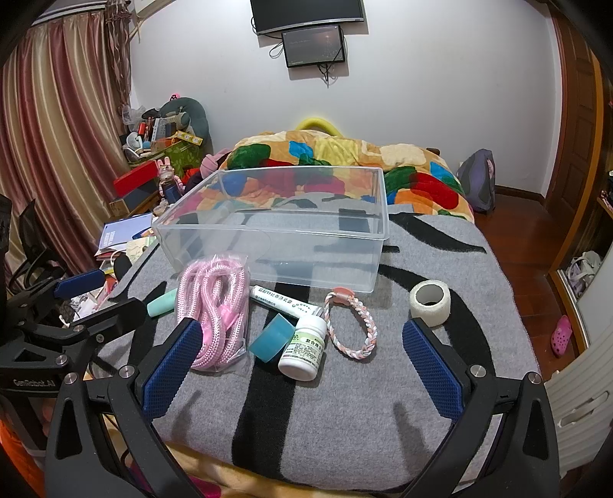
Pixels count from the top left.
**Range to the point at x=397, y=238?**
11.3 inches

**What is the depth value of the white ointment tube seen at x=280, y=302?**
8.5 inches

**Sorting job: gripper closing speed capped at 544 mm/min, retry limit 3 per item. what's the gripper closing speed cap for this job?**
The closing speed is capped at 544 mm/min.

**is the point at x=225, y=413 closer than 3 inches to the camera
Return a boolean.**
False

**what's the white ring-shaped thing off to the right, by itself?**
It's a roll of white tape.

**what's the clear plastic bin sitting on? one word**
Blanket

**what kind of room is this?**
A bedroom

